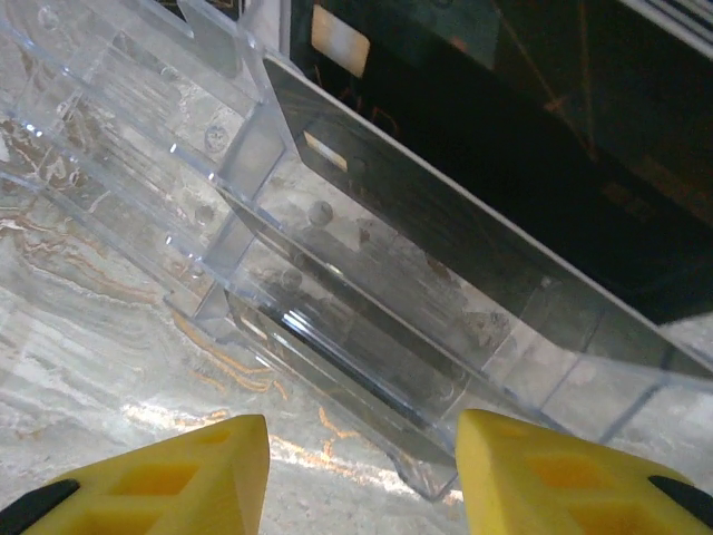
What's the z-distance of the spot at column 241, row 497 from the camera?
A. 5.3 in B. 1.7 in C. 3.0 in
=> C
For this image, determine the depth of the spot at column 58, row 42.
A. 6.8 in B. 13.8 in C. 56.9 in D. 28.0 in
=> A
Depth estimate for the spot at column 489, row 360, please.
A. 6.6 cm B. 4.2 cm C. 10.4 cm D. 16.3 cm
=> D
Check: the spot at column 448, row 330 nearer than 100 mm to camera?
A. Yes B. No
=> B
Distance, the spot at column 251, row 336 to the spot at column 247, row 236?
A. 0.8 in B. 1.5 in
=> B
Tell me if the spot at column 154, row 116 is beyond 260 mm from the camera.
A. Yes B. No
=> B
